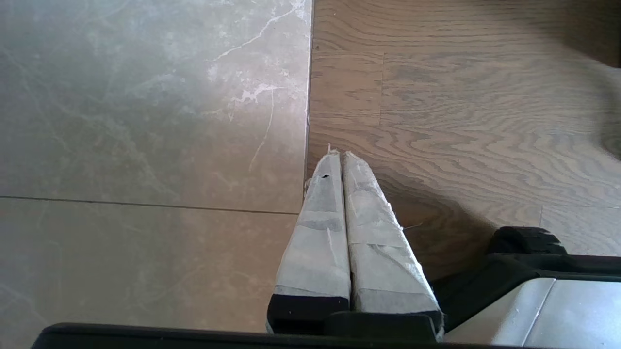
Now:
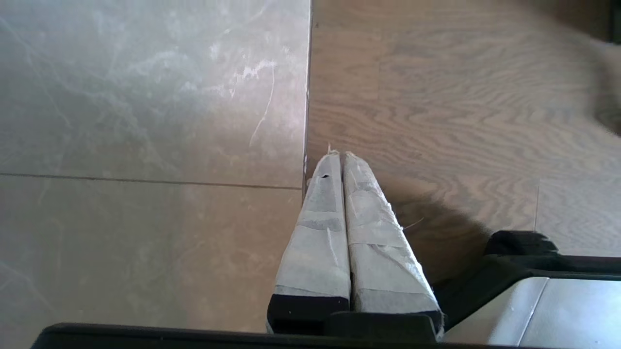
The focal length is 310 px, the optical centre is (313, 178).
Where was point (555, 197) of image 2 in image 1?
[558, 224]
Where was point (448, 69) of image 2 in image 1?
[451, 93]
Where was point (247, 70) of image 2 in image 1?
[246, 93]
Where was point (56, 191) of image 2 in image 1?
[54, 214]
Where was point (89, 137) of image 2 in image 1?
[86, 160]
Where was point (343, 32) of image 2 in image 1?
[344, 55]
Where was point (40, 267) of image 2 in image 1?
[40, 289]
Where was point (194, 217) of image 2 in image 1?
[194, 241]
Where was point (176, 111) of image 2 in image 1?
[174, 135]
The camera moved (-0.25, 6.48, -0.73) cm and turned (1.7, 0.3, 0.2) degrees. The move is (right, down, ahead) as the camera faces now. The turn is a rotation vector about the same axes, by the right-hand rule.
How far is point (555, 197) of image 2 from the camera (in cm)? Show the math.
In image 1: (558, 224)
Lens distortion: small
Corrected for the turn = (558, 224) rotated by (-1.7, -0.3, -0.2) degrees = (557, 232)
Parallax in y = 232 - 197 = 35 px
Pixels from centre = 232 - 178 = 54 px
Depth = (focal length * move down - pixels from centre * move ahead) / parallax = (310 * 6.48 - 54 * (-0.73)) / 35 = (2008.8 - (-39.42)) / 35 = 2048.22 / 35 = 58.5 cm
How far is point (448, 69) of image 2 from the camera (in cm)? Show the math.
In image 1: (451, 93)
Lens distortion: small
Corrected for the turn = (451, 93) rotated by (-1.7, -0.3, -0.2) degrees = (448, 103)
Parallax in y = 103 - 69 = 34 px
Pixels from centre = 103 - 178 = -75 px
Depth = (focal length * move down - pixels from centre * move ahead) / parallax = (310 * 6.48 - (-75) * (-0.73)) / 34 = (2008.8 - 54.75) / 34 = 1954.05 / 34 = 57.5 cm
